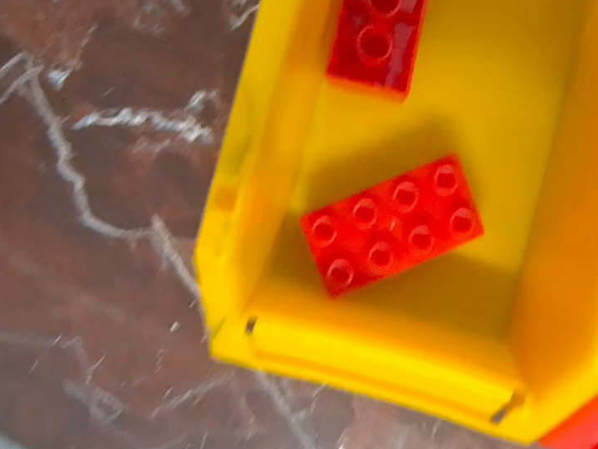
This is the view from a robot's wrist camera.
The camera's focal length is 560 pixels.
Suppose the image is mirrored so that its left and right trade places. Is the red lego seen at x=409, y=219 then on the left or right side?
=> Left
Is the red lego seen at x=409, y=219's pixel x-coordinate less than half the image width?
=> No
